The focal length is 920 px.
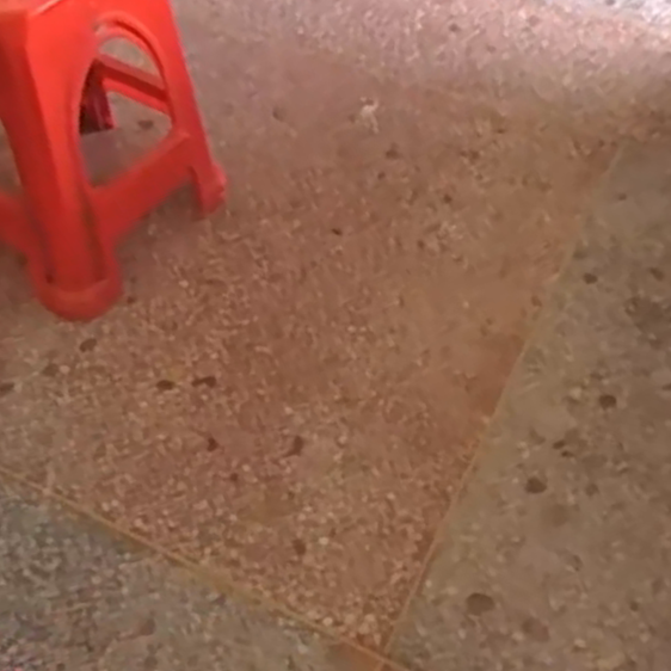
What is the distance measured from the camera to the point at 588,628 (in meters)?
1.201

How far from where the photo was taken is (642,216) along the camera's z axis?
1.709 metres

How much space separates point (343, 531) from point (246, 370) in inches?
12.96

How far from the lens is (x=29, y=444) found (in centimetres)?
141.3

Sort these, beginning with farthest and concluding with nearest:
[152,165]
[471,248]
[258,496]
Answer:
[471,248]
[152,165]
[258,496]

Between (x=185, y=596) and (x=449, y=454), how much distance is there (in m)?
0.430

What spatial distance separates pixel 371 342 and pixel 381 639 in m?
0.486

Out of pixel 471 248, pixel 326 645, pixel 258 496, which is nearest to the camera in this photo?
pixel 326 645

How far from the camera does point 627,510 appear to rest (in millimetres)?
1313

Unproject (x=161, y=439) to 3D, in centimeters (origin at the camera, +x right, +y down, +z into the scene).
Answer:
(-26.8, 16.1, 141.2)

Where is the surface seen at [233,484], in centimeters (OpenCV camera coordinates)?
(-15.0, 21.8, 134.9)

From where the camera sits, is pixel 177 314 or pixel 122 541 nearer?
pixel 122 541

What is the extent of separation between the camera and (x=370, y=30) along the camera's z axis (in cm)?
216.4

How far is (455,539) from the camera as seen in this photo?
4.184ft

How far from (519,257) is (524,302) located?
0.365 ft

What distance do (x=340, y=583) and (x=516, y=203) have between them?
807mm

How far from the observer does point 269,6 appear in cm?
222.9

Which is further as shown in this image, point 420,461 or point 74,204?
point 74,204

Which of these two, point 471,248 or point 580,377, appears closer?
point 580,377

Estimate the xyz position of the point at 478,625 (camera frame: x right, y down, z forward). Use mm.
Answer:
(183, 372, 1203)

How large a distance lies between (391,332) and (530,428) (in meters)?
0.274

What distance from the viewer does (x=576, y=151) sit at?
1786mm

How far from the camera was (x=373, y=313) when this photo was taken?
61.08 inches
